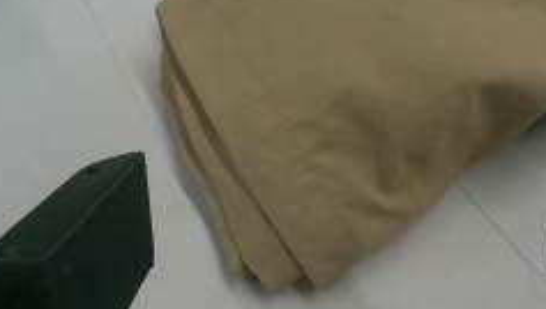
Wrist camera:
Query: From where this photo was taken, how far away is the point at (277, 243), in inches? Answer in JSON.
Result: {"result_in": 6.3}
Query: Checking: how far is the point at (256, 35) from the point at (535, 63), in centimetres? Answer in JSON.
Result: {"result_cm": 9.2}
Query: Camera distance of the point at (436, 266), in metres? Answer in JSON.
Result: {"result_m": 0.171}
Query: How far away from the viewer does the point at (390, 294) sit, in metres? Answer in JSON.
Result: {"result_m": 0.166}
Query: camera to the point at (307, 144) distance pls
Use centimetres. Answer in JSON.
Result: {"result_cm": 15.7}
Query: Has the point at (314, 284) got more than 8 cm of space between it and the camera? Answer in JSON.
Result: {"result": true}
